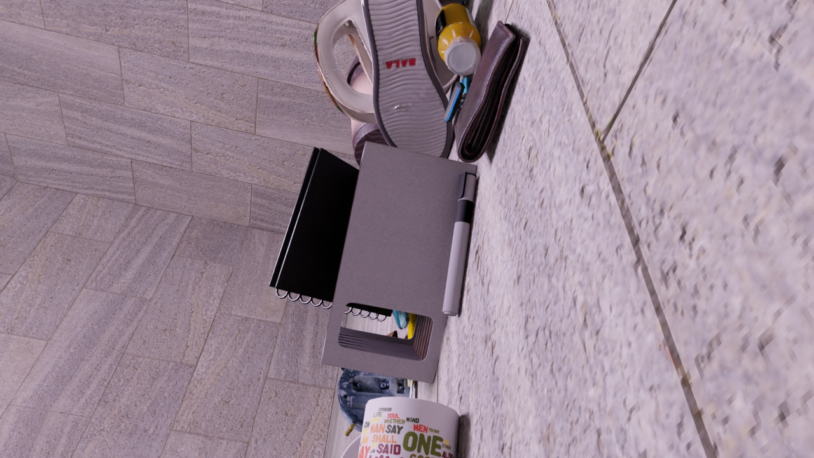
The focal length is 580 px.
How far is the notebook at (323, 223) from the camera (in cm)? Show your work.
Edge pixels: (325, 149), (325, 309)
True size across the line of sight ≈ 19.8 cm
Size in the image = 309 - 149 = 160 px
Depth = focal length * true size / size in the image = 580 * 19.8 / 160 = 71.8 cm
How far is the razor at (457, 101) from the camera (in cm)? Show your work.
Edge pixels: (466, 76), (445, 121)
True size across the line of sight ≈ 5.6 cm
Size in the image = sqrt((466 - 445)^2 + (121 - 76)^2) = 50 px
Depth = focal length * true size / size in the image = 580 * 5.6 / 50 = 65.0 cm
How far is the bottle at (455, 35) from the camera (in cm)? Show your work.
Edge pixels: (455, 3), (462, 76)
True size across the line of sight ≈ 9.1 cm
Size in the image = sqrt((462 - 455)^2 + (76 - 3)^2) = 73 px
Depth = focal length * true size / size in the image = 580 * 9.1 / 73 = 72.3 cm
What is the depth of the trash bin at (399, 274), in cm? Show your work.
Edge pixels: (427, 155), (381, 375)
True size across the line of sight ≈ 24.6 cm
Size in the image = sqrt((427 - 381)^2 + (375 - 155)^2) = 225 px
Depth = focal length * true size / size in the image = 580 * 24.6 / 225 = 63.4 cm
